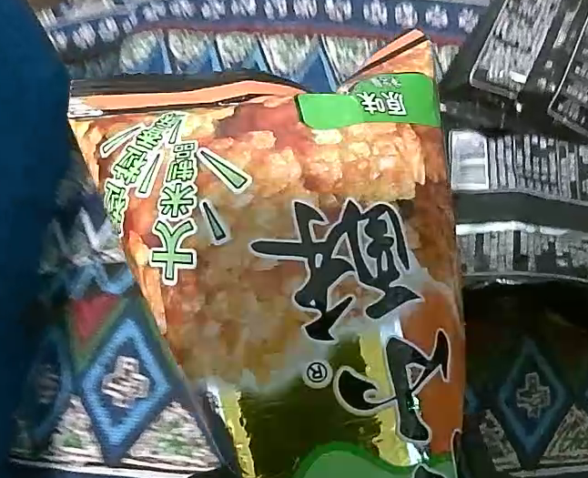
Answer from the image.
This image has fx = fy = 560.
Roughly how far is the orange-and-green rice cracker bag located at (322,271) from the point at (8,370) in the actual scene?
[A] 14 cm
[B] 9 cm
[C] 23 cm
A
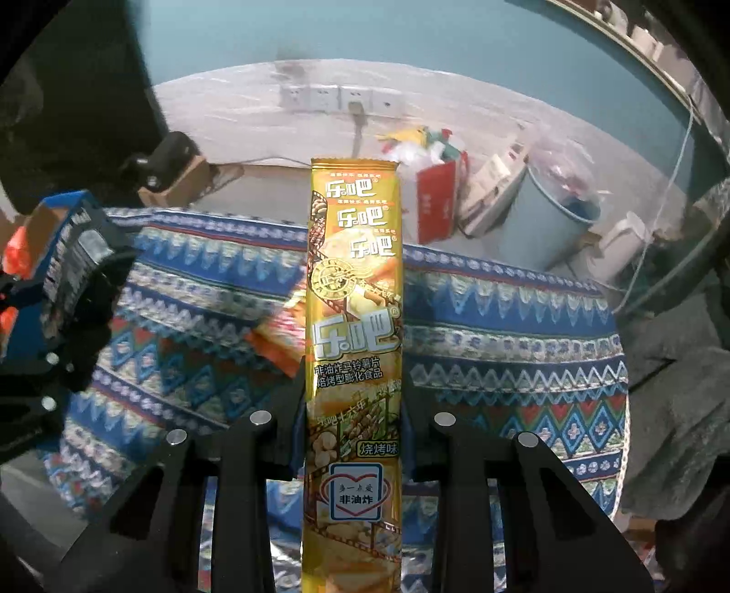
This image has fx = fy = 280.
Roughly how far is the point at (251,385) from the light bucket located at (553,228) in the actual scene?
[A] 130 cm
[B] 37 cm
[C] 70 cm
C
